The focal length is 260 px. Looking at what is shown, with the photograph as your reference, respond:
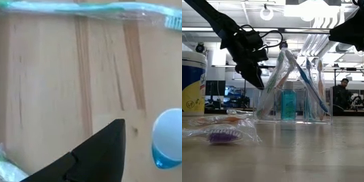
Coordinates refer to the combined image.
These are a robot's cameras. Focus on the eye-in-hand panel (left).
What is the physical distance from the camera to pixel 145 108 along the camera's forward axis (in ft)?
0.655

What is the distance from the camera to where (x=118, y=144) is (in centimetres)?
8.7

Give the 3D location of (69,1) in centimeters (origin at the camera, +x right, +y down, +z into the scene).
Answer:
(-1.8, -8.1, 24.2)

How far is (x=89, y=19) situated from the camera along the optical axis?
0.232 m

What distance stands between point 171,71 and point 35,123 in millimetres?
118

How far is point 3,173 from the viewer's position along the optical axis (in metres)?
0.211

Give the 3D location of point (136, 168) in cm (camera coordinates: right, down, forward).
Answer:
(3.4, 5.9, 19.1)

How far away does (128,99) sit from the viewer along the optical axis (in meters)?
0.205

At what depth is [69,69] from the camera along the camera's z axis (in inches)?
8.88

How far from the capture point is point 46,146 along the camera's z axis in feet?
0.705

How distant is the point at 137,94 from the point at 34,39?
0.105 metres

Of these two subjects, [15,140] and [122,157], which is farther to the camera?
[15,140]

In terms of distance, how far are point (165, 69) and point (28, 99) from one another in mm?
116

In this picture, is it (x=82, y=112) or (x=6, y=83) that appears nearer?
(x=82, y=112)

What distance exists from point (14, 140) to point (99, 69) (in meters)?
0.088

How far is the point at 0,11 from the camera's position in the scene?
25.7cm

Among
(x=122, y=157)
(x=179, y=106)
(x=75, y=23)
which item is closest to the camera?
(x=122, y=157)

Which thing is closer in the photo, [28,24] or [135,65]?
[135,65]

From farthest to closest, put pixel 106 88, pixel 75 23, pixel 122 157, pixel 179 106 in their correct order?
pixel 75 23
pixel 106 88
pixel 179 106
pixel 122 157

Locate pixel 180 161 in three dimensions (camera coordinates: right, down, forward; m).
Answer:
(0.038, 0.030, 0.104)

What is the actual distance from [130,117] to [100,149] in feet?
0.416

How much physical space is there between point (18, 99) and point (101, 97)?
0.070 meters

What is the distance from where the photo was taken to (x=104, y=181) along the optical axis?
7.3 centimetres
